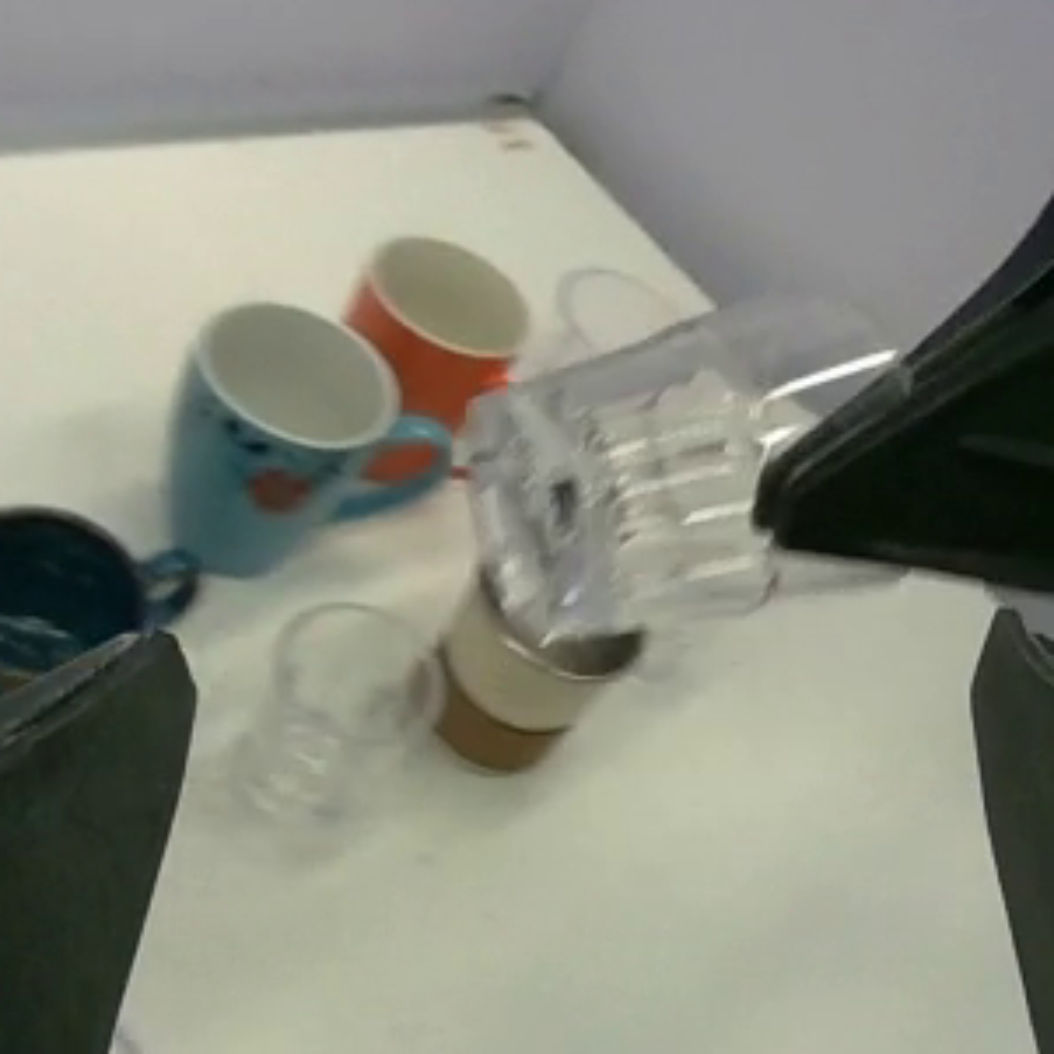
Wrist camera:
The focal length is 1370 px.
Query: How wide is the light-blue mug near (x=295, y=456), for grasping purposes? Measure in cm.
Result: 9.9 cm
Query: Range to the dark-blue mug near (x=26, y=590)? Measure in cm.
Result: 49.5 cm
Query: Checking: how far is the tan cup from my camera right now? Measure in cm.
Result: 55.4 cm
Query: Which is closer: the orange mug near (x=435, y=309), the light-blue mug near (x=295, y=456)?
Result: the light-blue mug
